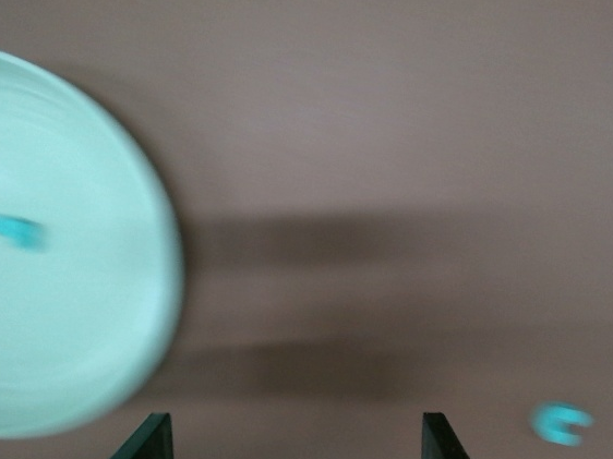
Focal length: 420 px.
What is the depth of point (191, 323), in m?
0.24
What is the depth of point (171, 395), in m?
0.25
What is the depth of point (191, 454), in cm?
25.8
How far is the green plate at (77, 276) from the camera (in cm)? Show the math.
Real size ≈ 17.6 cm
Opposite edges: (77, 91), (77, 424)
Size in the image = 424 - 91 = 333 px
Depth = focal length × real size / size in the image = 420 × 17.6 / 333 = 22.2 cm
